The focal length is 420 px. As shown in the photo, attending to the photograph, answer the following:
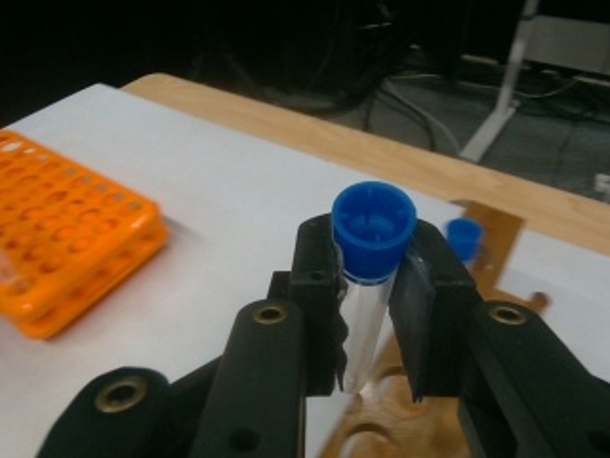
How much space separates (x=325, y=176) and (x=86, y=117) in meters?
0.338

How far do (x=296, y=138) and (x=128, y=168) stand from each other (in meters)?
0.196

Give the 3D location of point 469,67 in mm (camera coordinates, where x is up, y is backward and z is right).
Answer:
(788, -1982, 807)

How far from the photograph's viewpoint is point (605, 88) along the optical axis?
1727 millimetres

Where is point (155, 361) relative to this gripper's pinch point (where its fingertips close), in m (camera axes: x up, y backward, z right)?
(-0.085, -0.178, -0.117)

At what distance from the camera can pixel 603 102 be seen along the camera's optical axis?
165.7cm

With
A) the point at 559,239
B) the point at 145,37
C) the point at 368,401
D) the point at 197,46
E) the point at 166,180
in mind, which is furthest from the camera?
the point at 197,46

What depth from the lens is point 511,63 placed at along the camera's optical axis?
145.7 cm

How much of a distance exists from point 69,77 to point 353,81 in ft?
3.263

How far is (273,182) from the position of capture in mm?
423

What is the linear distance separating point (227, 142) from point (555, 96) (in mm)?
1756

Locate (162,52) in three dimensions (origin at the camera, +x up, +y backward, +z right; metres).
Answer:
(0.642, -1.524, -0.515)

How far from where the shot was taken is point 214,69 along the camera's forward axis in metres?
1.616

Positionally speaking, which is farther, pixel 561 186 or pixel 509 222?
pixel 561 186

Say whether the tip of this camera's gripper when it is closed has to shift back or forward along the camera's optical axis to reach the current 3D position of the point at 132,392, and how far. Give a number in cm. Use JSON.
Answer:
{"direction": "back", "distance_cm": 5.5}

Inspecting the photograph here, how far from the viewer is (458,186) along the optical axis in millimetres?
431

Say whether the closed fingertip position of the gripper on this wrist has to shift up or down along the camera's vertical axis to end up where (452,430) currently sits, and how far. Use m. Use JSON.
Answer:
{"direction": "down", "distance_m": 0.075}

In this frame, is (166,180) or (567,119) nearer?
(166,180)

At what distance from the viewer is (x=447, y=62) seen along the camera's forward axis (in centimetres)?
161.3

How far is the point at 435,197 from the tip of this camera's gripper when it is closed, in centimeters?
33.4

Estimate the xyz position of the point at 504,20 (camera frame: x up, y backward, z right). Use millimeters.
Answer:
(937, -1807, 894)

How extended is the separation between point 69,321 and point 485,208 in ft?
1.011

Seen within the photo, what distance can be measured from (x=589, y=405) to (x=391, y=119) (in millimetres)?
1748

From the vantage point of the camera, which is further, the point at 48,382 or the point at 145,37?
the point at 145,37

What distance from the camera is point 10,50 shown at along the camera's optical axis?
106.3cm

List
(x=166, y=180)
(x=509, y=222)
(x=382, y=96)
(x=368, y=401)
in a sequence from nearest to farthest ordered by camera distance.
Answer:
(x=368, y=401) → (x=509, y=222) → (x=166, y=180) → (x=382, y=96)

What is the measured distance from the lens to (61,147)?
1.628ft
